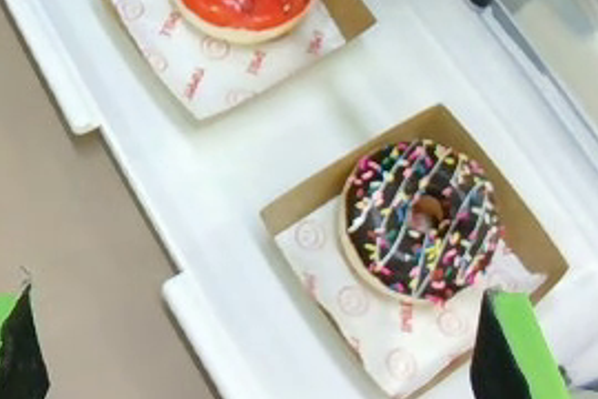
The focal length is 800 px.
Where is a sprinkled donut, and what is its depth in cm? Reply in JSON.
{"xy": [419, 220], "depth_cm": 43.1}
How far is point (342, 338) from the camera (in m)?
0.421
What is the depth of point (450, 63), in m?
0.523
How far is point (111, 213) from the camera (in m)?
0.448
